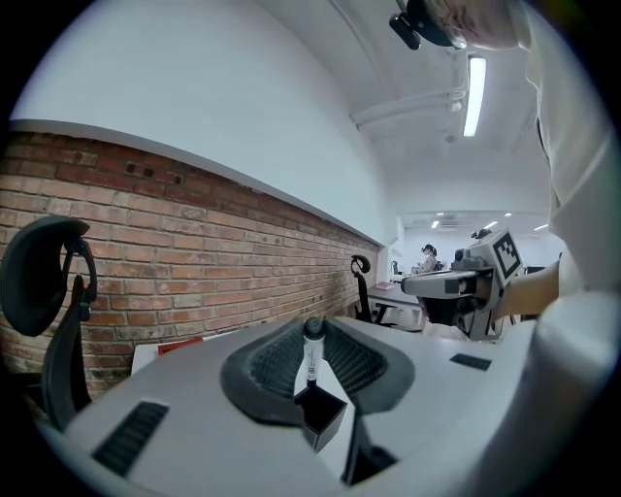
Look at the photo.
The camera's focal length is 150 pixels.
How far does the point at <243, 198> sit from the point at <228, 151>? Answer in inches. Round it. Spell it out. Nine inches
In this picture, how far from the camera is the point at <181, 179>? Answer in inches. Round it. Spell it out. Seventeen inches
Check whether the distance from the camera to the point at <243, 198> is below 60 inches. Yep
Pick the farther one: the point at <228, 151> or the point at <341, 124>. The point at <341, 124>
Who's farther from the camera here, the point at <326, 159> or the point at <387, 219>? The point at <387, 219>
